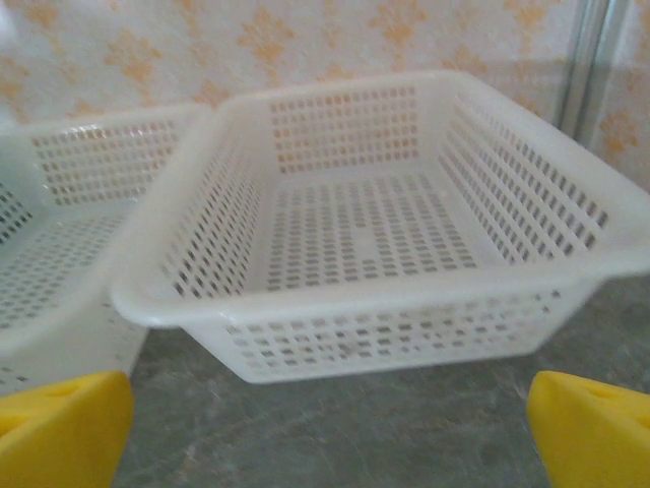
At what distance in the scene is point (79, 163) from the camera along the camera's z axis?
0.454m

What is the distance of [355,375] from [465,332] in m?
0.082

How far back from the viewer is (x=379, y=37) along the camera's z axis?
1.405 ft

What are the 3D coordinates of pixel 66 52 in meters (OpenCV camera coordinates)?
(-0.275, -0.197, 0.412)

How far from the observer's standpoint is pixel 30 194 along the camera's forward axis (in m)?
0.450

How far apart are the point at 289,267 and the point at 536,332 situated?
194mm

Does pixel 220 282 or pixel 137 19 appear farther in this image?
pixel 137 19

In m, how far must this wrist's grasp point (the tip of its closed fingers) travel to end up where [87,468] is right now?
0.052

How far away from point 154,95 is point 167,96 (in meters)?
0.013

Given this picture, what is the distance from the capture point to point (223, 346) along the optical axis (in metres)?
0.201

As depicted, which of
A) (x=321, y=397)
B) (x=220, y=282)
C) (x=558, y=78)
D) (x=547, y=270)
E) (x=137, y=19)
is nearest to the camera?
(x=547, y=270)

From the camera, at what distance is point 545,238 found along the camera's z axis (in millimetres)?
251

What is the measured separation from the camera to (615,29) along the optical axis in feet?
1.332

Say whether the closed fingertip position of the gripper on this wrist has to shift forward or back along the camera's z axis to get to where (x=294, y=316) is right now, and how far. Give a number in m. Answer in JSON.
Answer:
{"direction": "forward", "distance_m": 0.066}

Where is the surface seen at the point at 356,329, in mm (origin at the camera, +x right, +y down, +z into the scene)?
(13, 43, 191)

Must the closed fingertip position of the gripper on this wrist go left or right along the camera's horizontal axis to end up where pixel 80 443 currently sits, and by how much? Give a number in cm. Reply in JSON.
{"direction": "left", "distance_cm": 4.9}

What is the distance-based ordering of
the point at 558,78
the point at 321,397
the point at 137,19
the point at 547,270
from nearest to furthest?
the point at 547,270 → the point at 321,397 → the point at 137,19 → the point at 558,78

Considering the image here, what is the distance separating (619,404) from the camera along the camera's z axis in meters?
0.073

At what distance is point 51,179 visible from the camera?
0.459 meters

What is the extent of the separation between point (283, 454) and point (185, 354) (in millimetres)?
108

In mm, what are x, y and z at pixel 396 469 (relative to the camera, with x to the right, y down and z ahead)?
(35, 118, 204)

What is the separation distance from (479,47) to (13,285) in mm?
535

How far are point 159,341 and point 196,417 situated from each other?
3.09 inches

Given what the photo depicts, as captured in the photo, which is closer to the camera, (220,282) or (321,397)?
(321,397)

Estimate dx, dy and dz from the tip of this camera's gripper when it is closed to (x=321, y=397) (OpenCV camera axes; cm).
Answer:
(-0.5, 6.0, 14.9)

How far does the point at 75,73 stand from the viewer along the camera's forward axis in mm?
424

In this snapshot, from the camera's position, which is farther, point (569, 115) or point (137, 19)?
point (569, 115)
